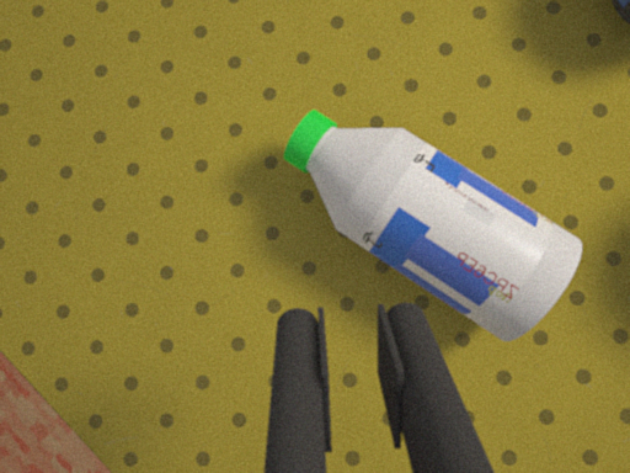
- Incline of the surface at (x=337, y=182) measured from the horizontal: 45°
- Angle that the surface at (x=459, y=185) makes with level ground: 30°
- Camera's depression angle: 83°
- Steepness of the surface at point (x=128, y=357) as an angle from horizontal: 0°
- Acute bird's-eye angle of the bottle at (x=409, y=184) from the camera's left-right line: 34°
